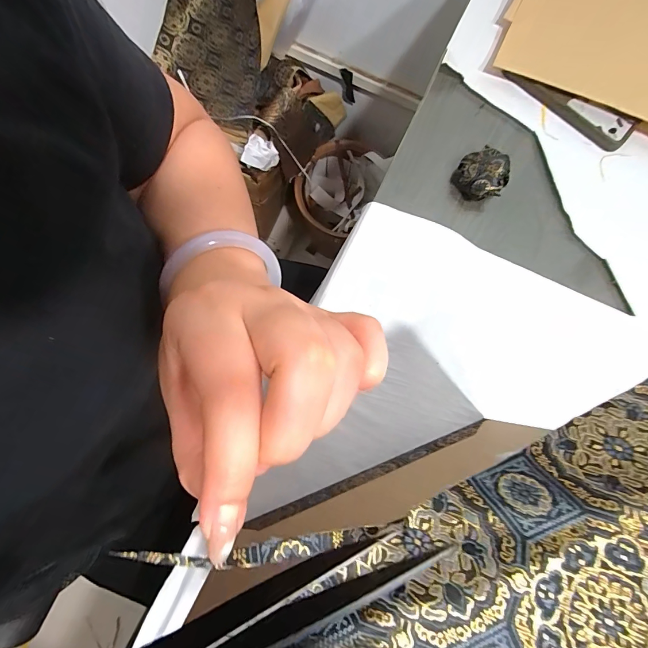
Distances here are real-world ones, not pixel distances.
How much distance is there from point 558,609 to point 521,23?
21.54 inches

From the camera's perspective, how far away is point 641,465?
0.472 ft

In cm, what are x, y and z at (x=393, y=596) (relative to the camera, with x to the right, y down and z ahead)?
(2.5, 9.7, 12.6)

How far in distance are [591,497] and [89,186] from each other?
0.877 ft

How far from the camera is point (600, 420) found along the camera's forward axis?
0.155 meters

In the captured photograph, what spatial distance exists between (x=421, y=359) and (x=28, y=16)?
13.29 inches

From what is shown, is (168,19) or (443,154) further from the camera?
(168,19)

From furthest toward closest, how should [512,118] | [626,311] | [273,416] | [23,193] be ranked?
[512,118]
[626,311]
[23,193]
[273,416]

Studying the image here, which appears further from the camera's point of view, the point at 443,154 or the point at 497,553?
the point at 443,154

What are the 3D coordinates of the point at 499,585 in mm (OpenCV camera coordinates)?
(63, 94, 126)

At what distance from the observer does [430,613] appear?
4.87 inches

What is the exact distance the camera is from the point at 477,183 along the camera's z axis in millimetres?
360

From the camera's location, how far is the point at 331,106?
84.0 cm

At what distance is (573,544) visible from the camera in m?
0.130

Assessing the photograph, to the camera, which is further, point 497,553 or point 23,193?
point 23,193

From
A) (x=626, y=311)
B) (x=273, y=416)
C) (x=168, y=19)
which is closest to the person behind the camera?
(x=273, y=416)

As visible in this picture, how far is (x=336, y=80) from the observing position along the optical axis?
32.24 inches

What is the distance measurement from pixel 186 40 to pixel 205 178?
68.2cm

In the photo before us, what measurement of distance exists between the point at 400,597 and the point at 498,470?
0.063 metres

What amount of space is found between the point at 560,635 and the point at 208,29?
3.253 ft

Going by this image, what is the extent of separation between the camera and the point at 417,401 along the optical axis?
338 millimetres

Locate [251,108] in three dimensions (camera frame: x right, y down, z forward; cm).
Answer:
(-14.9, -44.5, 73.0)

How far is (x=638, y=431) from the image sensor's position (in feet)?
0.493
